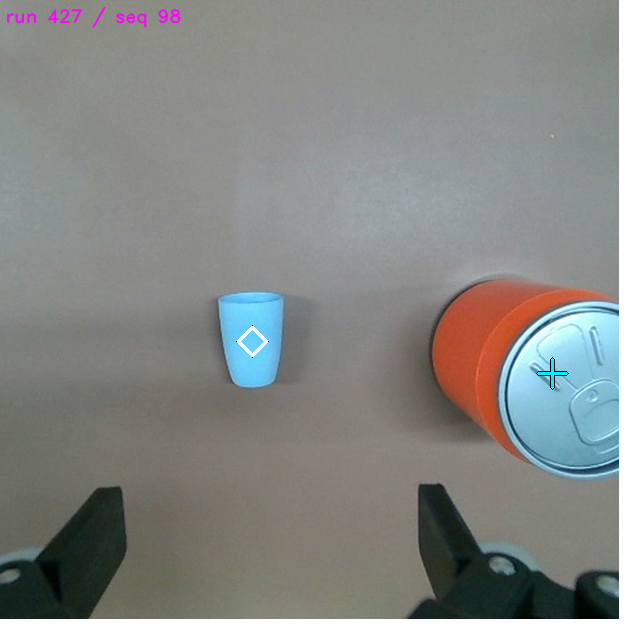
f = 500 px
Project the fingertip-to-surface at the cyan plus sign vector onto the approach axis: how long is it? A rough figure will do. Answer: 0.28m
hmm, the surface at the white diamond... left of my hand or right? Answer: left
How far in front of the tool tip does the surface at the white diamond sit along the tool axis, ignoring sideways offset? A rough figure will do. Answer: 0.41m
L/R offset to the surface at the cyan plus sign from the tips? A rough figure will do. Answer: right: 0.24m
